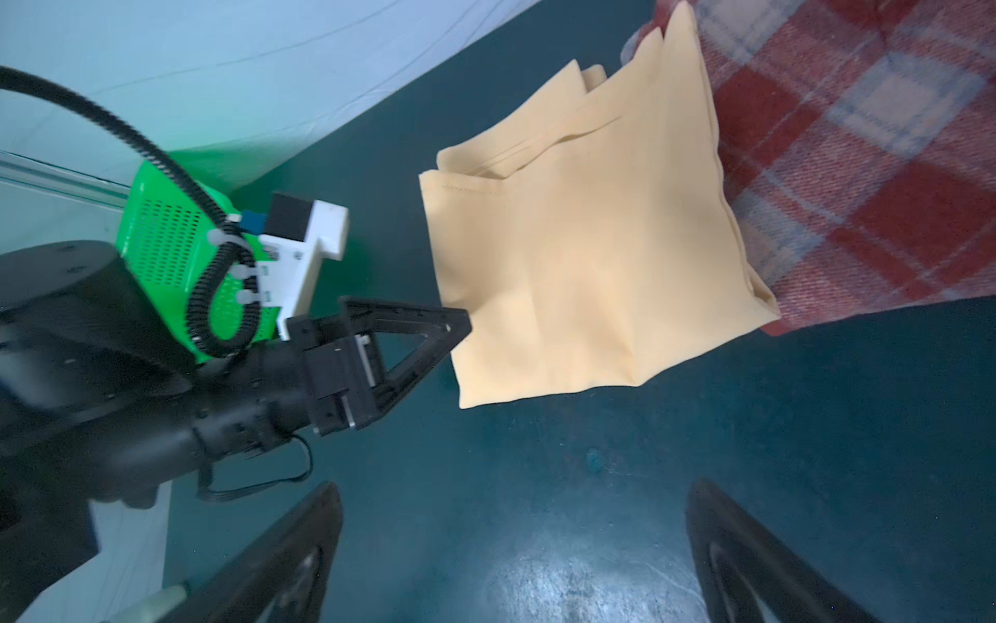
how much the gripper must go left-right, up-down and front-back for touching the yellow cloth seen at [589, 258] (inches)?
right by 2.3 in, up by 0.1 in and forward by 6.7 in
